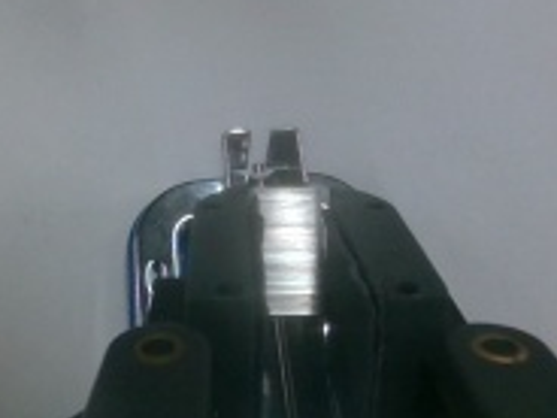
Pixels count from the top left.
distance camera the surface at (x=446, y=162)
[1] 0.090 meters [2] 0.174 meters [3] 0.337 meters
2

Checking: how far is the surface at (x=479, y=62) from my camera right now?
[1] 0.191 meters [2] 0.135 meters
1

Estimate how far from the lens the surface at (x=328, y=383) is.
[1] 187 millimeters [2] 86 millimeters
2

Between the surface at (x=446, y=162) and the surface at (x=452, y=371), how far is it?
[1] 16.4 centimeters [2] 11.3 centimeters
2

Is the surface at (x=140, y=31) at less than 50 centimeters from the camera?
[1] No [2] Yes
2

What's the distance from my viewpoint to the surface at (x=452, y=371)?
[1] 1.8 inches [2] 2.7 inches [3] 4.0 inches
2

